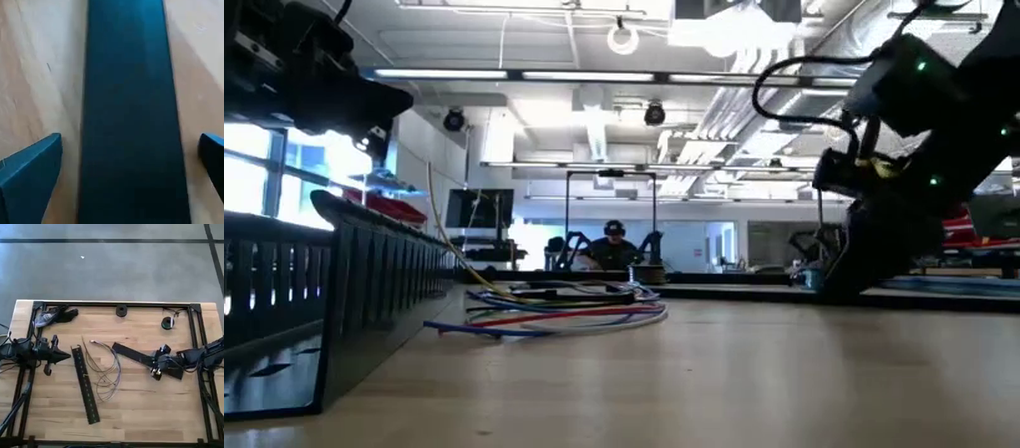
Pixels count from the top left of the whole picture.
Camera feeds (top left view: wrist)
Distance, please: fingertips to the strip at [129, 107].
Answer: Roughly 0.8 in
